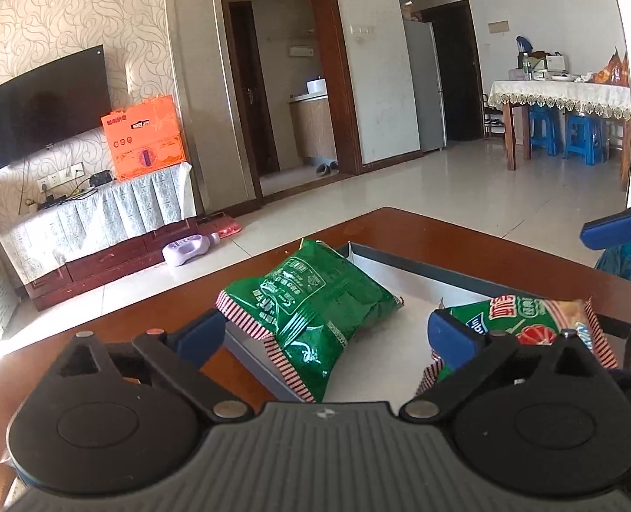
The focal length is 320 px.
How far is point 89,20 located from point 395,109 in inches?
111.65

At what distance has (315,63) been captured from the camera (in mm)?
3592

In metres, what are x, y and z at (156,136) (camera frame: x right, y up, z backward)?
(-0.860, 0.624, -1.503)

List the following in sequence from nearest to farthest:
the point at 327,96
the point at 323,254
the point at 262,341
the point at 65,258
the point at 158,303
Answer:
the point at 262,341
the point at 323,254
the point at 158,303
the point at 65,258
the point at 327,96

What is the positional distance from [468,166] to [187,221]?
7.934 ft

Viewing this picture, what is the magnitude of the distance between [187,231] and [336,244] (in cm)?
152.9

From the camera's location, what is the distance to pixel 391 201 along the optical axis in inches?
82.94

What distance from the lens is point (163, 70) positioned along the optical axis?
1.753 metres

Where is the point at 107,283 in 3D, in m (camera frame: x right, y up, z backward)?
(-1.209, -0.177, -1.601)

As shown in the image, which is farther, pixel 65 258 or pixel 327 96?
pixel 327 96

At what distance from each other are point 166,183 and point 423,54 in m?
3.037

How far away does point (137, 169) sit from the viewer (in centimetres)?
154.3

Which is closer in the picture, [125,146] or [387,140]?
[125,146]

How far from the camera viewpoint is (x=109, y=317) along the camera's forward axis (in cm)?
38.2

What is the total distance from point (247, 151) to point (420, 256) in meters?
2.085

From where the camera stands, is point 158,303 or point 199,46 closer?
point 158,303

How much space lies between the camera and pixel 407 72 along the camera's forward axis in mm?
2857

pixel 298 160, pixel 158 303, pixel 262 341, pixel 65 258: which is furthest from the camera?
pixel 298 160

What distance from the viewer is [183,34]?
1.690 metres

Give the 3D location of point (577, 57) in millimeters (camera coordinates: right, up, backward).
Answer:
(3294, 2440, -2468)

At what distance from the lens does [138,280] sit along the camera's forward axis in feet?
5.179

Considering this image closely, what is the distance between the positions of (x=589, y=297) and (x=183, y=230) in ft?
6.119

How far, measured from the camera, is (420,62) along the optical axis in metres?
2.971
